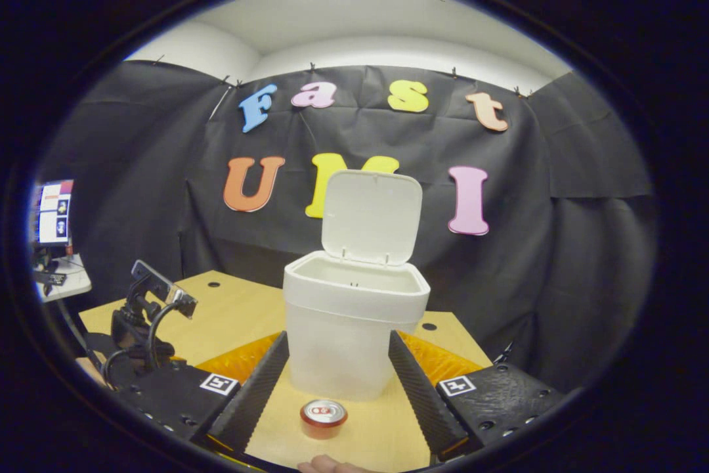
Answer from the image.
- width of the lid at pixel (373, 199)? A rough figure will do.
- ~8 in
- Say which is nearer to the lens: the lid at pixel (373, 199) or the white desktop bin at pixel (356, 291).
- The white desktop bin
